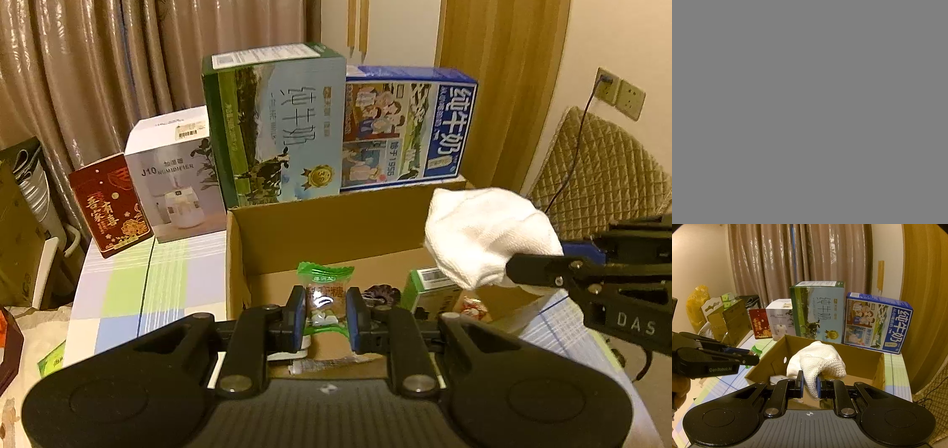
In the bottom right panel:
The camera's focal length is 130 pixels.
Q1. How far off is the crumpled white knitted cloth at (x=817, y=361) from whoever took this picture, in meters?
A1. roughly 0.130 m

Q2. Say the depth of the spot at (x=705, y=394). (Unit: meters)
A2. roughly 0.365 m

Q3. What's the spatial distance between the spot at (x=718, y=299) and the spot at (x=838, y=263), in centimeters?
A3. roughly 142.2 cm

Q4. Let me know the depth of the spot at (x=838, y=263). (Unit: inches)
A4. roughly 42.4 in

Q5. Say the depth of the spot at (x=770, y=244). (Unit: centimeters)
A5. roughly 110.5 cm

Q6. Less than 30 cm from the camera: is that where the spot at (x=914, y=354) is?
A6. no

